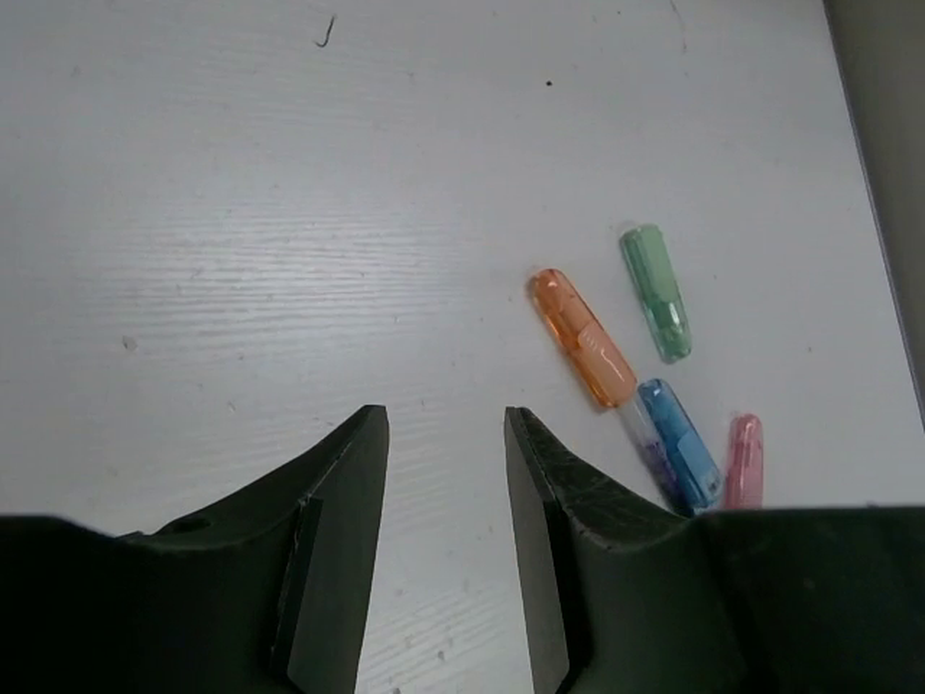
Operator: Compute the distance along the gripper's forward axis from the finger tips to the blue pen. Report lengths in cm.
Robot: 7.4
Operator: Check whether the blue pen lies right of the TCP.
Robot: Yep
